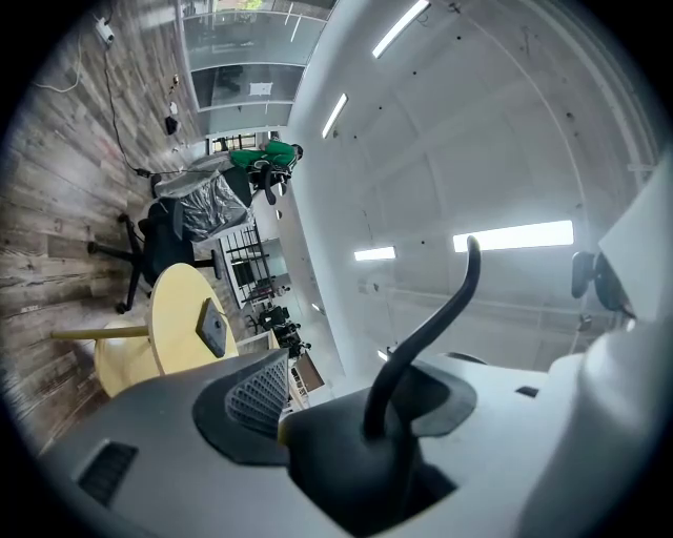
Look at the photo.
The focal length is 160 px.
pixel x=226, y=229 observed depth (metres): 1.2
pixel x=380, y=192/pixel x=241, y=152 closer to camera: pixel x=241, y=152
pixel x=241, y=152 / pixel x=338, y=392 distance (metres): 6.5
